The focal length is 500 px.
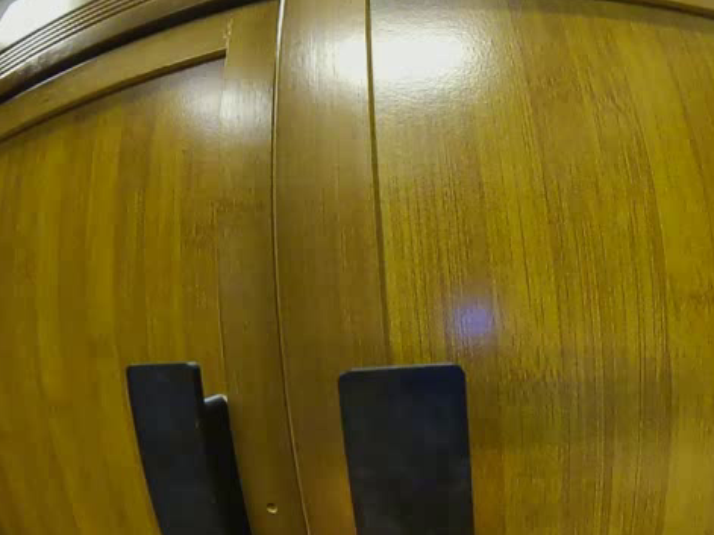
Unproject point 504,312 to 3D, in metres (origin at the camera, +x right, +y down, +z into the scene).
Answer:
(0.046, 0.016, 0.148)

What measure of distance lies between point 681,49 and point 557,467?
188 mm

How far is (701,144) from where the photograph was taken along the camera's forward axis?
5.46 inches

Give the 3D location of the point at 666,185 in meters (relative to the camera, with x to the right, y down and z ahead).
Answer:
(0.104, -0.036, 0.141)

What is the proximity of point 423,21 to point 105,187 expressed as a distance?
0.511 feet

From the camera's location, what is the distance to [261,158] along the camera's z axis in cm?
17.5

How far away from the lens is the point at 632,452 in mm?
133

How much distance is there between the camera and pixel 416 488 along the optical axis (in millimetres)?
104

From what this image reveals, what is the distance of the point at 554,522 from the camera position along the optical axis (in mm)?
136

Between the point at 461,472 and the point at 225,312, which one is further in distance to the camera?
the point at 225,312

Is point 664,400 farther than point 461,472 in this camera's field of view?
Yes

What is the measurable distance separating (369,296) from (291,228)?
3.6 centimetres

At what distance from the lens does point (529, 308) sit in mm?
146

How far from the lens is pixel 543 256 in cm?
14.7

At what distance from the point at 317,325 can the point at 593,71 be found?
0.466 ft

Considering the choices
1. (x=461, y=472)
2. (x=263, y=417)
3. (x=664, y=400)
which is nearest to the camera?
(x=461, y=472)

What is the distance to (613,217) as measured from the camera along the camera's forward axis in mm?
144

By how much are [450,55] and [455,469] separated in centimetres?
15.7

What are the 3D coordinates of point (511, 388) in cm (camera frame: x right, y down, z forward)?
(4.9, 4.4, 14.5)

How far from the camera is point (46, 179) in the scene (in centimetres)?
22.1

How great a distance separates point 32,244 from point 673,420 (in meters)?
0.30

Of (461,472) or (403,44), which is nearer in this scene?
(461,472)

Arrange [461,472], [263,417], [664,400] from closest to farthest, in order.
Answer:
[461,472]
[664,400]
[263,417]
